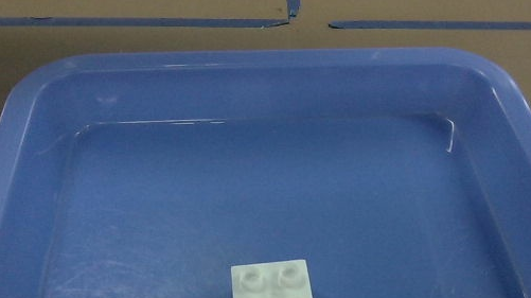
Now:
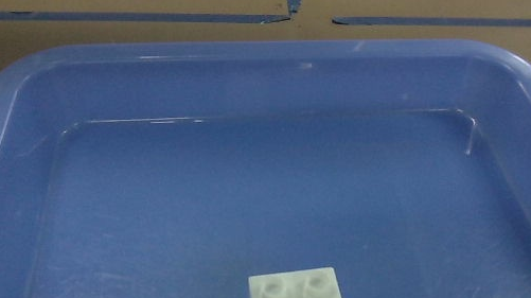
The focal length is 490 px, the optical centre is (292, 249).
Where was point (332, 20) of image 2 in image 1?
[328, 24]
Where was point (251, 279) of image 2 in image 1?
[233, 268]
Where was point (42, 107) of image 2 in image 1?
[58, 111]
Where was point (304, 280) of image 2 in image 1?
[279, 270]
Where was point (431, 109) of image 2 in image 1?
[414, 112]
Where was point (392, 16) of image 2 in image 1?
[387, 19]
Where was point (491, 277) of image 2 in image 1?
[453, 270]
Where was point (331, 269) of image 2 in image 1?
[303, 261]
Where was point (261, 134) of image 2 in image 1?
[254, 135]
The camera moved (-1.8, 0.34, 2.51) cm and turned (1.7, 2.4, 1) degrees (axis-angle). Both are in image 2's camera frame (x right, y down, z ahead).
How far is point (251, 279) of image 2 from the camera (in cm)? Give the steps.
Match in image 1: (233, 268)
Lens distortion: small
Without the rotation = (233, 268) rotated by (-1.7, -2.4, -1) degrees = (212, 284)
Parallax in x = 212 − 251 = -39 px
Pixels from centre = 212 − 292 = -80 px
Depth = (focal length × move right − pixels from centre × move ahead) / parallax = (490 × (-1.8) − (-80) × 2.51) / (-39) = (-882 − (-200.8)) / (-39) = -681.2 / (-39) = 17.5 cm
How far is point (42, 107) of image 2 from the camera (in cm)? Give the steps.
Match in image 1: (58, 111)
Lens distortion: small
Without the rotation = (58, 111) rotated by (-1.7, -2.4, -1) degrees = (32, 128)
Parallax in y = 128 − 107 = 21 px
Pixels from centre = 128 − 249 = -121 px
Depth = (focal length × move down − pixels from centre × move ahead) / parallax = (490 × 0.34 − (-121) × 2.51) / 21 = (166.6 − (-303.71)) / 21 = 470.31 / 21 = 22.4 cm
